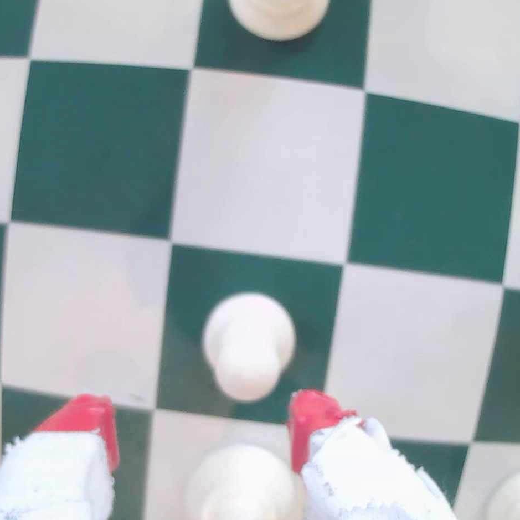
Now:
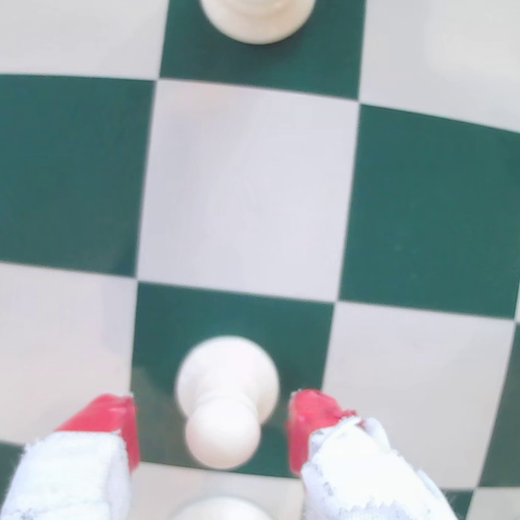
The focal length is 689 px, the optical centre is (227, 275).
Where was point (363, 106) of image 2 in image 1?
[368, 95]
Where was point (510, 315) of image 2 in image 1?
[499, 280]
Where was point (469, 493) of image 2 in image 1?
[465, 447]
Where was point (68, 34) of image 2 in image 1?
[114, 29]
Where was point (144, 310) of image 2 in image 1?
[176, 269]
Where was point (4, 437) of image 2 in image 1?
[45, 388]
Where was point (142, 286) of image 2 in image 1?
[175, 247]
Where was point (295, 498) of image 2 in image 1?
hidden
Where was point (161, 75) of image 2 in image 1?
[196, 65]
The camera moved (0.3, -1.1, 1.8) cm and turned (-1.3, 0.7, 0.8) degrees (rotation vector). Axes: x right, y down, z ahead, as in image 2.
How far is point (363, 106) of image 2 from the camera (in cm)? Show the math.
Match in image 1: (368, 95)
Lens distortion: too large to triangulate
Estimated depth ~ 12.0 cm
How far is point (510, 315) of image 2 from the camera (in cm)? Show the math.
Match in image 1: (499, 280)
Lens distortion: too large to triangulate
Estimated depth ~ 12.5 cm
